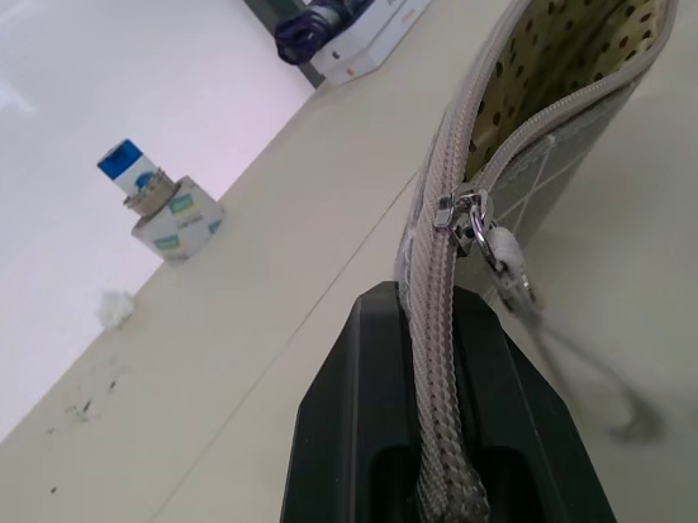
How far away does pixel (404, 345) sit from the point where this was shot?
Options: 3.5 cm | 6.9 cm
6.9 cm
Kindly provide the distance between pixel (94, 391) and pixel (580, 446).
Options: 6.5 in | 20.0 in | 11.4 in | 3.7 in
20.0 in
